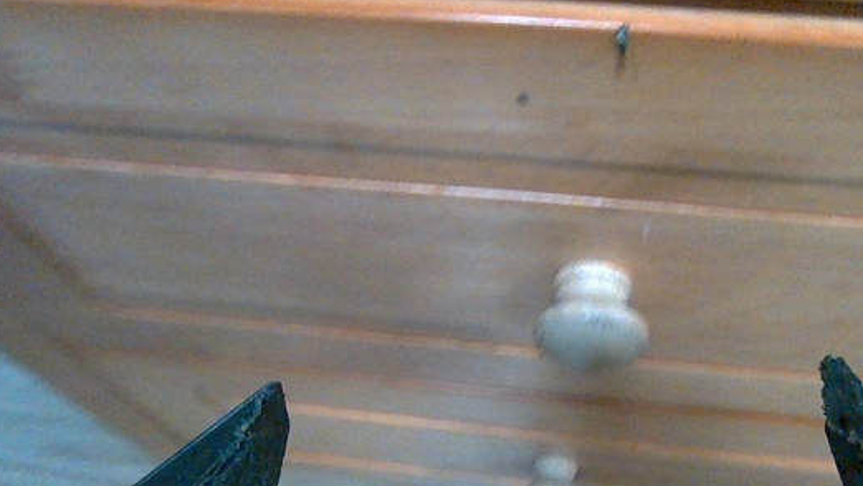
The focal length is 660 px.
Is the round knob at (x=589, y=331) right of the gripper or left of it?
right
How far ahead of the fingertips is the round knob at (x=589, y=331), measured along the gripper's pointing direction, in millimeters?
40
